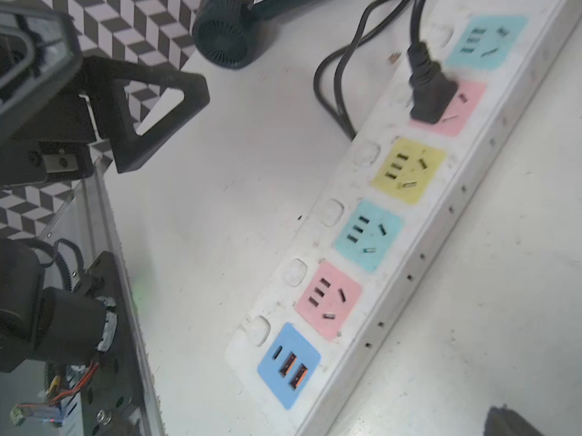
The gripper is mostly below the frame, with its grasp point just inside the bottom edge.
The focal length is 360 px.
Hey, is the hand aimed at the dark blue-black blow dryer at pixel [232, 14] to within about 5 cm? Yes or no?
No
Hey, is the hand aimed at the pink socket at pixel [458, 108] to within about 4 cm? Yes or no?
No
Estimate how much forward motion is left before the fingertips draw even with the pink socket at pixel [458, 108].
Around 15.5 cm to go.
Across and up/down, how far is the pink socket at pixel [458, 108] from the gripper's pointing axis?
The gripper should go 9.2 cm right and 5.0 cm up.
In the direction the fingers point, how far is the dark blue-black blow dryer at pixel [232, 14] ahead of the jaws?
Close to 35.8 cm.
